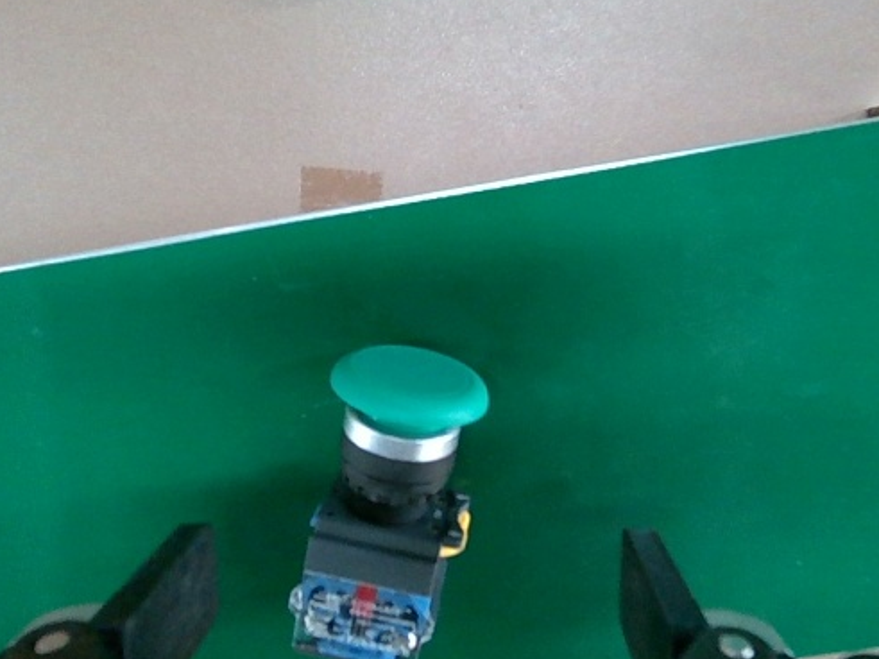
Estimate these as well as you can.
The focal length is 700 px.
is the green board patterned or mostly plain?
mostly plain
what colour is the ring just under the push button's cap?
silver
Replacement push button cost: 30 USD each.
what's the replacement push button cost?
The replacement push button costs 30 USD each.
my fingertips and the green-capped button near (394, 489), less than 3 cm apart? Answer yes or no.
Yes.
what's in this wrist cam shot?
A mushroom-style push button with its contact block lies on a flat board over a tan surface, with two dark gripper fingers at the bottom edge.
